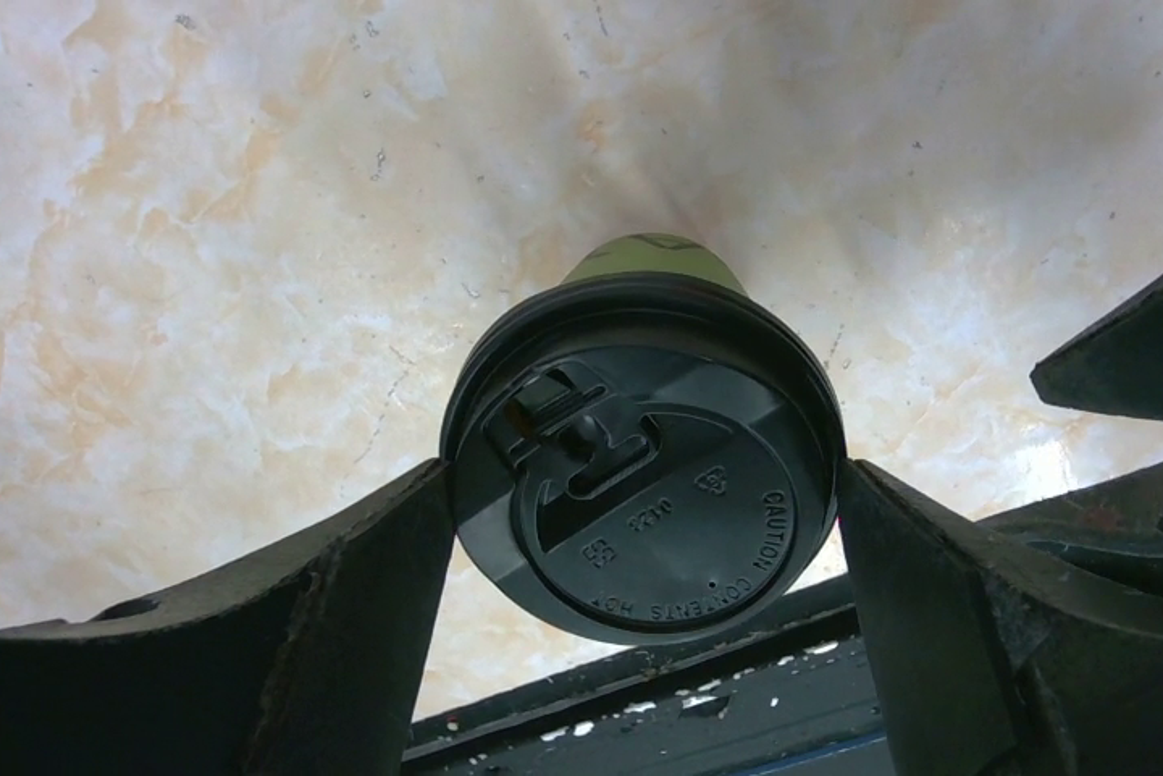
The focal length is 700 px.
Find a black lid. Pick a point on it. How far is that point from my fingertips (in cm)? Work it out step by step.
Where the fingertips would meet: pixel (646, 479), depth: about 14.9 cm
Black lid: pixel (642, 443), depth: about 13.9 cm
Ahead = object depth - fingertip depth = 13.9 - 14.9 = -1.0 cm
Right of the fingertips: about -0.1 cm
Down from the fingertips: about -0.8 cm
Total distance = sqrt(ahead^2 + right^2 + down^2) = sqrt((-1.0)^2 + (-0.1)^2 + (-0.8)^2) = 1.3 cm
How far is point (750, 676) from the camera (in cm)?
32.7
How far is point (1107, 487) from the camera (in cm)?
11.1
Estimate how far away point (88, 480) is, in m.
0.292
